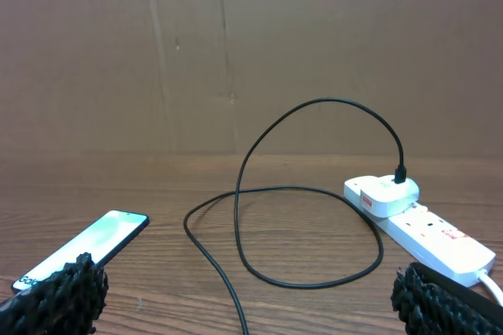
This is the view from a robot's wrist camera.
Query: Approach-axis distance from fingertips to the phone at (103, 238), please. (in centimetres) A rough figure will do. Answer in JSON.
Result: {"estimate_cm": 25}
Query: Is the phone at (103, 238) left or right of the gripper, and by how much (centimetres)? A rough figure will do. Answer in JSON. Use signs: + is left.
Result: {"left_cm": 21}
